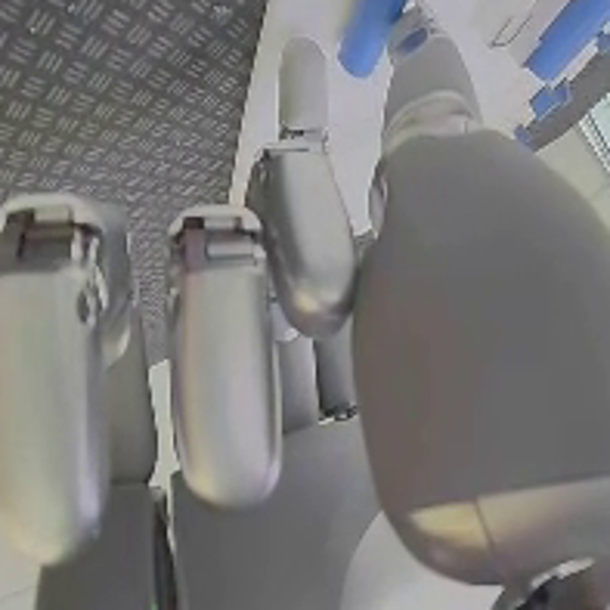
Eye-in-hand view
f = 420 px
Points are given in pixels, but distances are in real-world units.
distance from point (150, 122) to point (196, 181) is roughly 5 cm
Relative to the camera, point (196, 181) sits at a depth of 18 cm.
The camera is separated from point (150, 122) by 13 cm.
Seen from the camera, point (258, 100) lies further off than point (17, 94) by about 5 cm.
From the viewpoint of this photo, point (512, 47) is 18 cm away.
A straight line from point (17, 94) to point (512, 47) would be 22 cm long.
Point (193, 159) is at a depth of 17 cm.
